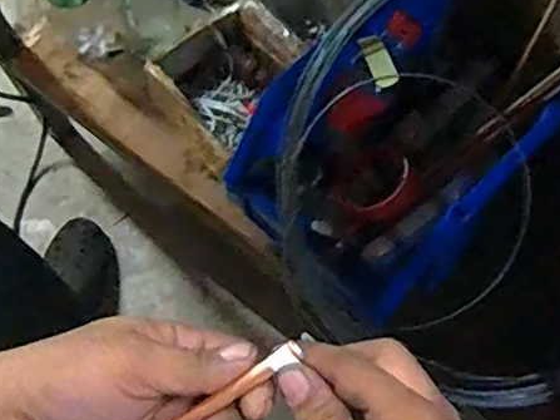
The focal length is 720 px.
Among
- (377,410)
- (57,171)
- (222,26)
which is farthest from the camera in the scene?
(57,171)

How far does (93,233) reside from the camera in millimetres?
1004

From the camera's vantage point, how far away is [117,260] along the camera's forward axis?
1008 mm

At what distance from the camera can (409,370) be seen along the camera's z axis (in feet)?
1.131

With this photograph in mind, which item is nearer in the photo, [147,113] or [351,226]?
[351,226]

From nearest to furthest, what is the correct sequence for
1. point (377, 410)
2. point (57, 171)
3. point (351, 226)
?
point (377, 410), point (351, 226), point (57, 171)

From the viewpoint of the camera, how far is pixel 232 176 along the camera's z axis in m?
0.673

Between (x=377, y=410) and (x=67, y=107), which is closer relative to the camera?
(x=377, y=410)

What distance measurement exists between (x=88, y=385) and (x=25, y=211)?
772 millimetres

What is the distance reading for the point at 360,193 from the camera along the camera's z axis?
2.286 feet

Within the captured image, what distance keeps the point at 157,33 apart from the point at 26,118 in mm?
356

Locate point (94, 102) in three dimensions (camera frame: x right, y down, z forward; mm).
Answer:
(-212, -121, 852)

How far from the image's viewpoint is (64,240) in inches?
39.16

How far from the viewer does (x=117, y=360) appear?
32.7 centimetres

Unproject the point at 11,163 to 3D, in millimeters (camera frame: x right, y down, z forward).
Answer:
(-384, -64, 1063)

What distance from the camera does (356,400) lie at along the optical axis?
12.48 inches

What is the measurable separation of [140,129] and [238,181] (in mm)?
202

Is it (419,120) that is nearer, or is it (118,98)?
(419,120)

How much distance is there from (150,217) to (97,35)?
0.275 m

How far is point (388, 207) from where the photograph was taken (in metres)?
0.656

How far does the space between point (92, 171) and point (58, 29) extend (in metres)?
0.218

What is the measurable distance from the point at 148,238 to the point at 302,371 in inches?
29.10

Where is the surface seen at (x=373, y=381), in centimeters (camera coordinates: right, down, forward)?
(4.2, 7.6, 31.4)
